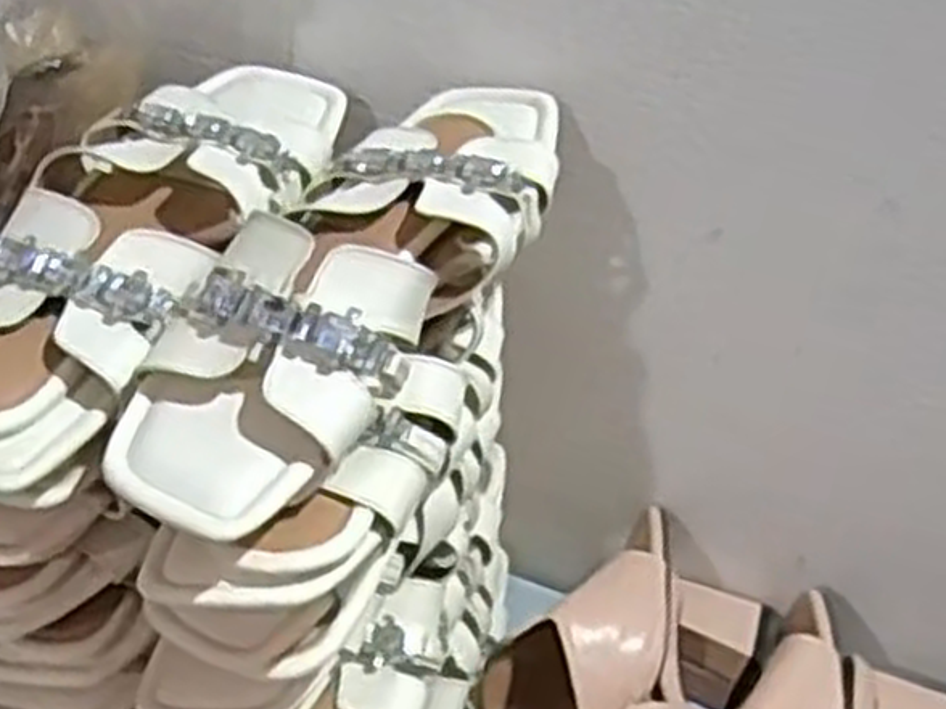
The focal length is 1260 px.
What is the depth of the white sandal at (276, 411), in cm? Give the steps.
Edges: (518, 90), (155, 519)
Actual size ≈ 22.0 cm
Apparent size = √((518 − 155)² + (519 − 90)²) = 562 px
Distance from the camera = focal length × actual size / apparent size = 1260 × 22.0 / 562 = 49.3 cm
